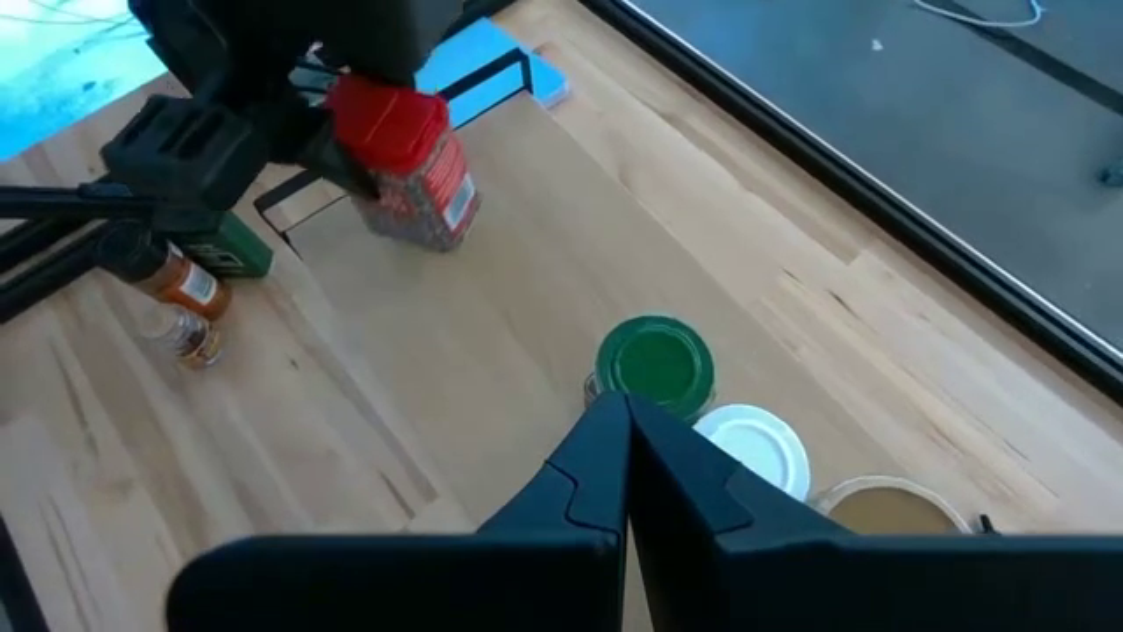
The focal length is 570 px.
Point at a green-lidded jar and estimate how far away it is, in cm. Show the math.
Position in the image: (653, 357)
Edges: (597, 354), (713, 375)
Apparent size = sqrt((713 - 597)^2 + (375 - 354)^2) = 118 px
True size ≈ 4.4 cm
Depth = focal length * true size / apparent size = 570 * 4.4 / 118 = 21.3 cm
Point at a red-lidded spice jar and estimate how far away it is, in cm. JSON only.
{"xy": [395, 134], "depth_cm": 27.3}
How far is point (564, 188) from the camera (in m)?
0.381
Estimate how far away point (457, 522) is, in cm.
43.5
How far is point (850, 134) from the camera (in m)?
1.543
